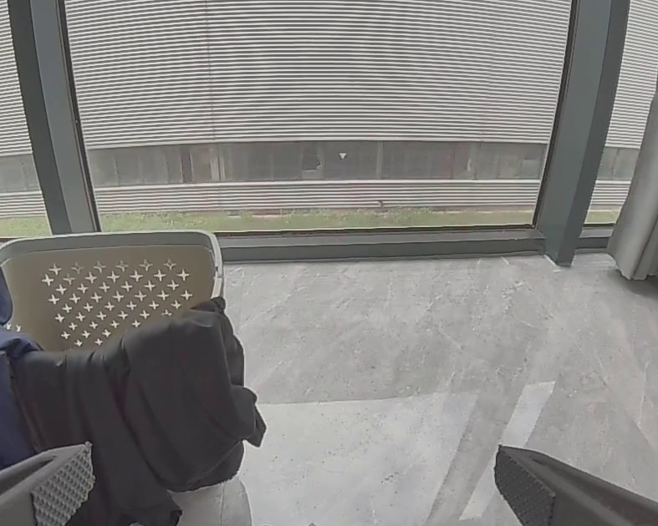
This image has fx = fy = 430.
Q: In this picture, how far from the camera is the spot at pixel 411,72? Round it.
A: Approximately 114 centimeters
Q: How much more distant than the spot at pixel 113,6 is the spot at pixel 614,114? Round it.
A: Approximately 28 centimeters
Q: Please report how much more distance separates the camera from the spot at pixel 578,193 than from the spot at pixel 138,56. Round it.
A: Approximately 20 centimeters
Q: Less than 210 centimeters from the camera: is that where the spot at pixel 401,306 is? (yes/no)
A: Yes
